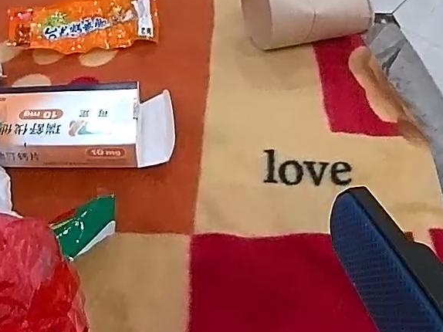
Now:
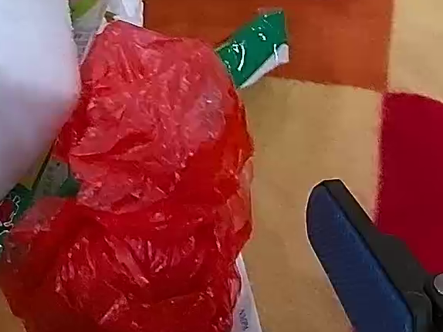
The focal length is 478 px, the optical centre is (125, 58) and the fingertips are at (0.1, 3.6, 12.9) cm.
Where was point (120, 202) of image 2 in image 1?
[2, 318]
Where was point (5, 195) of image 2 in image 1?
out of view
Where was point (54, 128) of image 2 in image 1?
out of view
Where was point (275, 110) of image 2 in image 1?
[111, 255]
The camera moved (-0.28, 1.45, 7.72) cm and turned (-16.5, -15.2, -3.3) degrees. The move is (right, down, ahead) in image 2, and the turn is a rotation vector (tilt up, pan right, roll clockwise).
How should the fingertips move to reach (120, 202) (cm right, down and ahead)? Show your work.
Match in image 1: (2, 318)
Lens distortion: too large to triangulate
Depth ≈ 8.9 cm
Right of the camera = (x - centre x) · depth / focal length = (120 - 125) · 8.9 / 478 = -0.1 cm
Down from the camera = (y - centre y) · depth / focal length = (202 - 58) · 8.9 / 478 = 2.7 cm
From the fingertips = (right, down, depth) - fingertips = (-0.1, 2.7, 8.9) - (0.1, 3.6, 12.9) = (-0.2, -0.9, -4.0) cm
Between the fingers? no
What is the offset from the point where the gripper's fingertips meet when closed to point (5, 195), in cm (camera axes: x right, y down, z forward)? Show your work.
Match in image 1: out of view, so can't triangulate
Depth ≈ 12.5 cm
Right of the camera ≈ -3.3 cm
Down from the camera ≈ 3.8 cm
From the fingertips = (right, down, depth) - fingertips = (-3.3, 3.8, 12.5) - (0.1, 3.6, 12.9) = (-3.4, 0.2, -0.4) cm
Between the fingers? maybe
